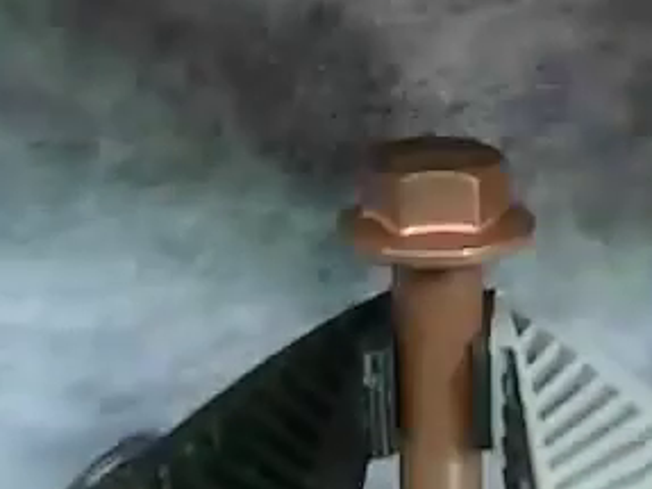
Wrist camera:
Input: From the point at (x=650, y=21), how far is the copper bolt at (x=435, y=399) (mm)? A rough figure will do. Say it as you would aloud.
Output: fifty-two millimetres
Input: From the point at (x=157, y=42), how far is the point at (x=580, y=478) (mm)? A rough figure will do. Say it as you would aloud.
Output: sixty-nine millimetres
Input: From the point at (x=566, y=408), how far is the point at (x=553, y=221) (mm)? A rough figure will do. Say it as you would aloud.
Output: thirty-six millimetres
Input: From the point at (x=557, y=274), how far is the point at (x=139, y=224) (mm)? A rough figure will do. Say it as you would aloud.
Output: fifty-three millimetres
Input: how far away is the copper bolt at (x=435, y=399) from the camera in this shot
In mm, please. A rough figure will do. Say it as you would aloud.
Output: one hundred ten millimetres
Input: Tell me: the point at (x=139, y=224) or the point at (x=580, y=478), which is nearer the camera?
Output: the point at (x=580, y=478)
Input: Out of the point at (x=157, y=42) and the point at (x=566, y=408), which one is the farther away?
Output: the point at (x=157, y=42)
